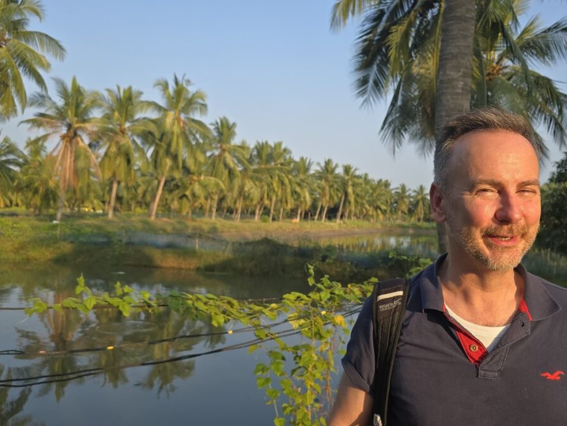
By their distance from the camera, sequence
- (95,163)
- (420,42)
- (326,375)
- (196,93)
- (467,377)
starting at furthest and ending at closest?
(196,93) > (95,163) > (420,42) > (326,375) > (467,377)

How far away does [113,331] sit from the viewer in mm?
9501

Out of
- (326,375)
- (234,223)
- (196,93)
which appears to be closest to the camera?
(326,375)

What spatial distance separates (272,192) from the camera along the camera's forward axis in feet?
168

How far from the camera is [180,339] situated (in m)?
8.93

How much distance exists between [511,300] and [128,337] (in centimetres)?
873

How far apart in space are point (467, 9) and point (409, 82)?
12.4ft

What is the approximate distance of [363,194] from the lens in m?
74.7

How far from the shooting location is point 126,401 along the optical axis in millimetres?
6489

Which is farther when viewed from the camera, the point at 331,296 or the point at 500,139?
the point at 331,296

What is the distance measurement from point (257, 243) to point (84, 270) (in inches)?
231

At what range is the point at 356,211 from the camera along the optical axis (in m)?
79.4

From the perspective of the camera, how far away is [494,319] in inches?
55.0

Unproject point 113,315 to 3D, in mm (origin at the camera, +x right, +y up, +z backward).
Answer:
(-3532, -2121, -10742)

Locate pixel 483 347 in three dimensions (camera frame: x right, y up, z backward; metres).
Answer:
(0.53, -0.35, -1.31)

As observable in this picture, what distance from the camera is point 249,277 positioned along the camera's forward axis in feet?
54.1

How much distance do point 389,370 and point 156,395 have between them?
605 centimetres

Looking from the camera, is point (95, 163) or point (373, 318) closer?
point (373, 318)

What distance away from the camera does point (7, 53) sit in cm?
2216

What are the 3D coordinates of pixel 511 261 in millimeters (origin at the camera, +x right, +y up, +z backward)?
(616, -131, -1344)

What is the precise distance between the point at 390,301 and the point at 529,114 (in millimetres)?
12866

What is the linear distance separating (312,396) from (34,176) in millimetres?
40037

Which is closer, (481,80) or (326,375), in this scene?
(326,375)
